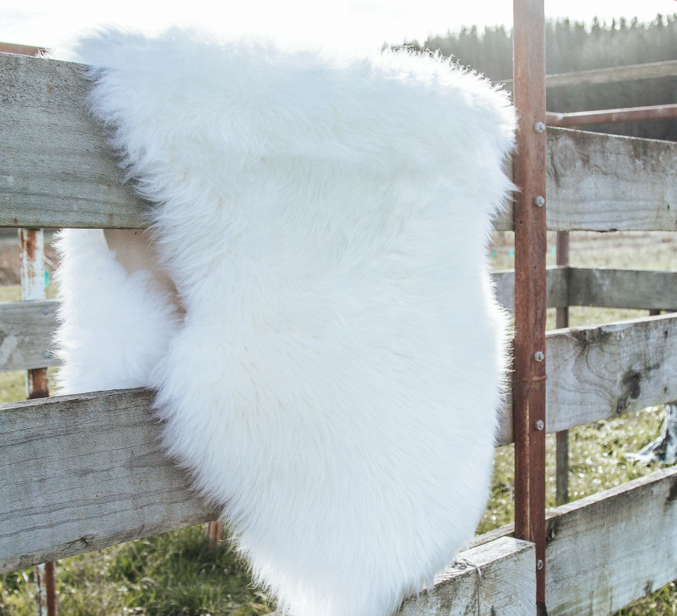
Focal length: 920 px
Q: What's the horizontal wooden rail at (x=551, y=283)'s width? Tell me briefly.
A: Somewhere near 0.15 m.
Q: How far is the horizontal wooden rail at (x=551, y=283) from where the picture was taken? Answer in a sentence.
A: It's roughly 3.47 m from the lens.
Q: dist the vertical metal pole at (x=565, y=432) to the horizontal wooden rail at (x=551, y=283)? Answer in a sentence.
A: I get 0.58 m.
